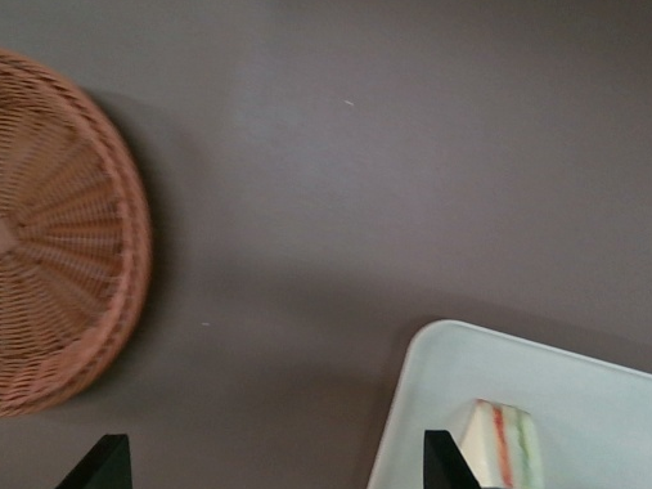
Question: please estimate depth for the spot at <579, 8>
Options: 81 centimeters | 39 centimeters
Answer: 39 centimeters

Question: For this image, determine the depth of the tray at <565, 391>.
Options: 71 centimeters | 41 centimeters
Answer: 41 centimeters

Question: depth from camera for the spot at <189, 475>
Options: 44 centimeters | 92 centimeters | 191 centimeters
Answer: 44 centimeters

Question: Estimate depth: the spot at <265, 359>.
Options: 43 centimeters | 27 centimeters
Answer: 43 centimeters

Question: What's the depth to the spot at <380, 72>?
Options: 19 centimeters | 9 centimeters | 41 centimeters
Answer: 41 centimeters

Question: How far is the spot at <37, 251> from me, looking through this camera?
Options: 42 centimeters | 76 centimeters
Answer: 42 centimeters

